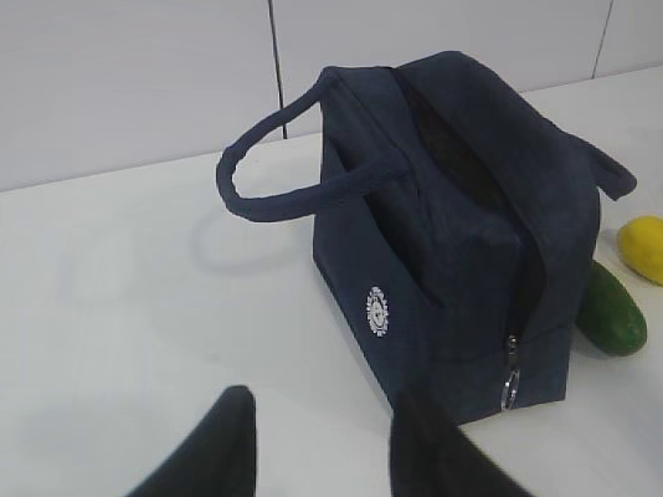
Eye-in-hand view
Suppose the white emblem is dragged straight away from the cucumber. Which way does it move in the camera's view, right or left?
Left.
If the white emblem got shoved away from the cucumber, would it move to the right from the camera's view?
No.
